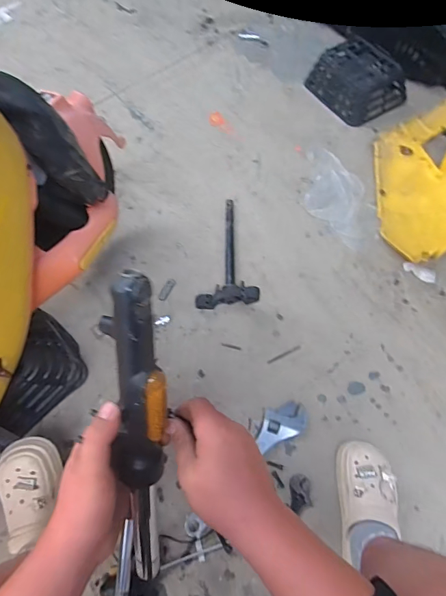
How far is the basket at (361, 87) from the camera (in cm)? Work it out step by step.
Edges: (326, 49), (393, 109)
Physical size: about 32.5 cm
Size in pixels = sqrt((393 - 326)^2 + (109 - 49)^2) = 90 px
Focal length: about 390 px
Depth = focal length * physical size / size in pixels = 390 * 32.5 / 90 = 140.8 cm
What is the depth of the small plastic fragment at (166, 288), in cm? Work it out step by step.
Edges: (173, 279), (160, 300)
Physical size: about 6.9 cm
Size in pixels = sqrt((173 - 160)^2 + (300 - 279)^2) = 25 px
Depth = focal length * physical size / size in pixels = 390 * 6.9 / 25 = 107.6 cm
